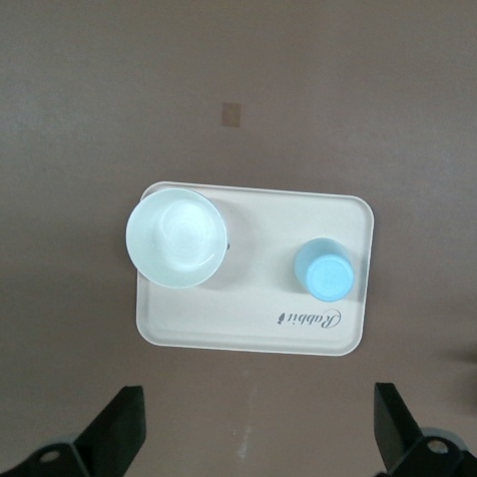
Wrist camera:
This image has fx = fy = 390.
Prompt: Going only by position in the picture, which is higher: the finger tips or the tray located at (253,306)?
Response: The tray located at (253,306)

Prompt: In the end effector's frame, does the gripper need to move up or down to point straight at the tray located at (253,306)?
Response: Down

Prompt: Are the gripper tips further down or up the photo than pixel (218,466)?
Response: Up

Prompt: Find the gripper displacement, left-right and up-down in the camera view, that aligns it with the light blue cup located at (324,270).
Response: Right: 5.3 centimetres; up: 1.0 centimetres

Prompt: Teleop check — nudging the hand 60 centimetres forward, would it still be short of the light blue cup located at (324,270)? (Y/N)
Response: N

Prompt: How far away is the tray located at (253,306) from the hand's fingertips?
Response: Roughly 36.8 centimetres

